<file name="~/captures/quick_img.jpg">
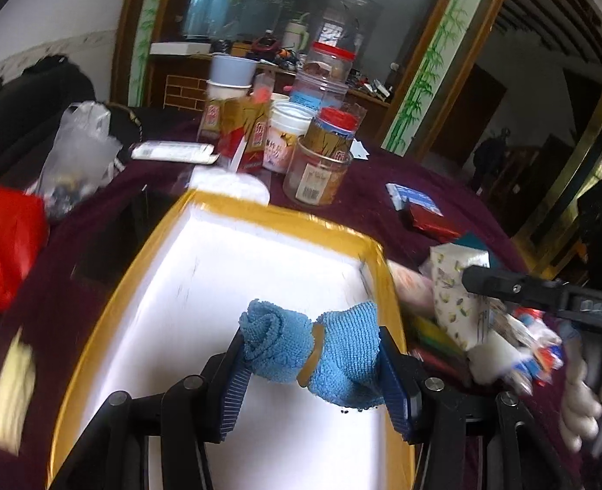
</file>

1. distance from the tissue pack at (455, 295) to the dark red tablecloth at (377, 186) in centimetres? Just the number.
37.8
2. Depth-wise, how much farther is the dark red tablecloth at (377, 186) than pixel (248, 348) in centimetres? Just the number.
41.2
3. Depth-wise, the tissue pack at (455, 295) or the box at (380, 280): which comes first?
tissue pack
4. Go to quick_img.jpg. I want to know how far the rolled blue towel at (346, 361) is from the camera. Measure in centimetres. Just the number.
10.1
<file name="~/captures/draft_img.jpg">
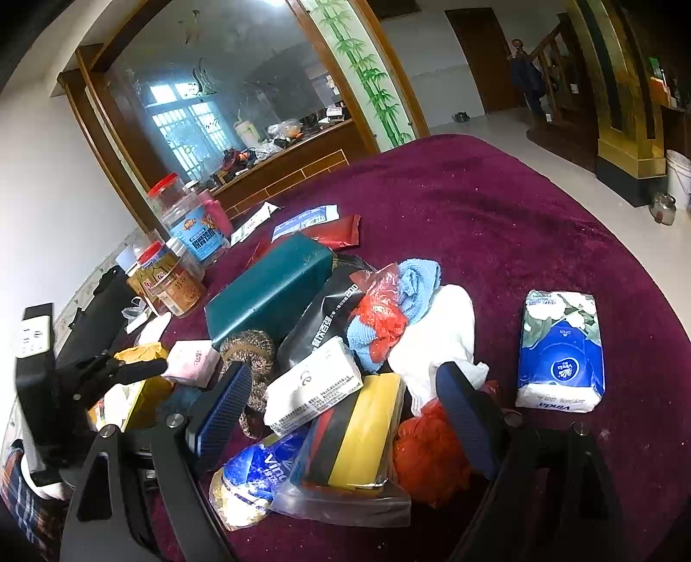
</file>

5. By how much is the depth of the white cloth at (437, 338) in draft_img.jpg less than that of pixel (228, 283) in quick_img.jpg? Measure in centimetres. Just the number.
10.0
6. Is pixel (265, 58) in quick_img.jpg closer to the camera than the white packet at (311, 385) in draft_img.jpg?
No
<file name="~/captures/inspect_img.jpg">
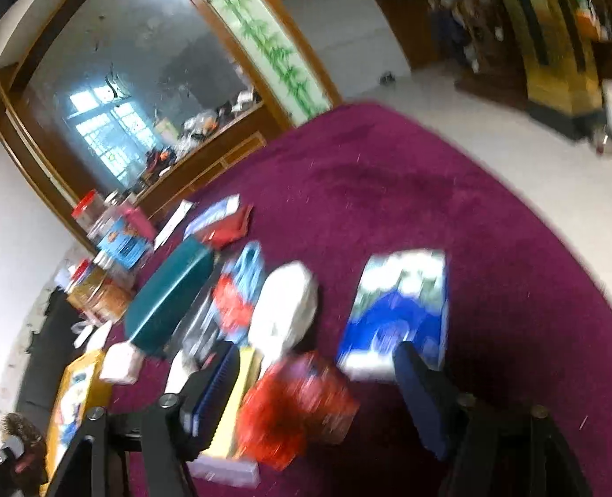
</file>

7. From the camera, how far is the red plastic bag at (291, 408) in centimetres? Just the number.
12.3
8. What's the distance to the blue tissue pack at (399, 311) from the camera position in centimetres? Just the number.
13.6
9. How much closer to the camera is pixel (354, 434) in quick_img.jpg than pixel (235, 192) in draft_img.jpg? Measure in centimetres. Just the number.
102.8
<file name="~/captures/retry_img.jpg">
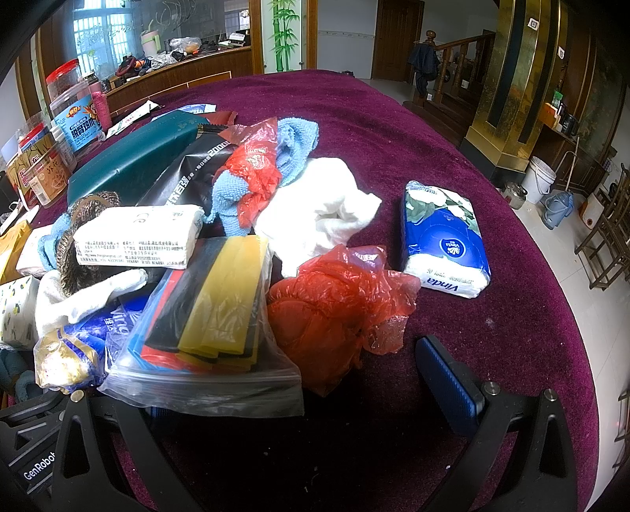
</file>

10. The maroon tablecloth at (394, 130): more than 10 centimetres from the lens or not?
Yes
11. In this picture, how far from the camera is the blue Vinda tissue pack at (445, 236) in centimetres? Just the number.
12.1
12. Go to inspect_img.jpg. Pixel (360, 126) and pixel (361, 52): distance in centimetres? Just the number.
415.6
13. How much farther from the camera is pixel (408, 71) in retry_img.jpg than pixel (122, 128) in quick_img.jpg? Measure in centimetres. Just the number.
236.6
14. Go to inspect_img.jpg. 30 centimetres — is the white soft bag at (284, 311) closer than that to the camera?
Yes
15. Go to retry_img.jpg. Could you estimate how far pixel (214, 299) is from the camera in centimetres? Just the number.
9.2
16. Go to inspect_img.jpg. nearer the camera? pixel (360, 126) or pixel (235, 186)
pixel (360, 126)
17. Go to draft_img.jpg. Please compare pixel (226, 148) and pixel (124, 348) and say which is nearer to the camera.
pixel (124, 348)
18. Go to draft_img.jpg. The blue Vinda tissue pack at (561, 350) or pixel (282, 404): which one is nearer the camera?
blue Vinda tissue pack at (561, 350)
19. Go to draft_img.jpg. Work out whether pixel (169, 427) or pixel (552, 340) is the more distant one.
pixel (552, 340)
